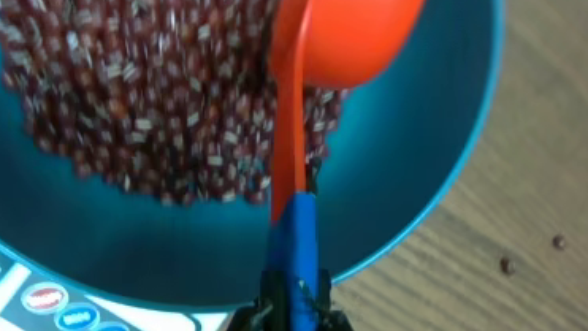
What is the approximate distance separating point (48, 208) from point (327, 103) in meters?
0.102

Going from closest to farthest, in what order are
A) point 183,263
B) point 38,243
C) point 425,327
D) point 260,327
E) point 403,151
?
1. point 260,327
2. point 38,243
3. point 183,263
4. point 403,151
5. point 425,327

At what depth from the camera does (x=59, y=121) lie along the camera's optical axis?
0.167 m

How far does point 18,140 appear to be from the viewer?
159 millimetres

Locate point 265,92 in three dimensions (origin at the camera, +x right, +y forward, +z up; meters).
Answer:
(-0.010, 0.186, 0.026)

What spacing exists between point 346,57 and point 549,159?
209 millimetres

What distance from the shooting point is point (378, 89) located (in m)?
0.196

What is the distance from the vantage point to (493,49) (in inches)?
5.99

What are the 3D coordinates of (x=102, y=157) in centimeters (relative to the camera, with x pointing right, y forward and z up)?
(-6.3, 17.2, 0.3)

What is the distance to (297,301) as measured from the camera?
0.266 feet

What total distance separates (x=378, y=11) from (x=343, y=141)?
8.3 centimetres

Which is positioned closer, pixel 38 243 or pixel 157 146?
pixel 38 243

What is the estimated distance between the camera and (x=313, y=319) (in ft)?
0.261

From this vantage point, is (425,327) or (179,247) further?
(425,327)

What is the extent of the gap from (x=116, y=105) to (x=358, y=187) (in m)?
0.085

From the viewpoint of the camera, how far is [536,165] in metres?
0.284

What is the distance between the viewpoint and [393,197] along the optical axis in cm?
16.2

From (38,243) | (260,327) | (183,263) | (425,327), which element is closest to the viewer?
(260,327)

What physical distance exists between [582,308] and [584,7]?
176mm

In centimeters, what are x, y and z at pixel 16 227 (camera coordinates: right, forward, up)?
(-6.8, 12.7, -1.5)

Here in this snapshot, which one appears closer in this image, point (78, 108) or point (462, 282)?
point (78, 108)

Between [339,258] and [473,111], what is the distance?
0.060m

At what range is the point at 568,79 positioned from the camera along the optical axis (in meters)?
0.289
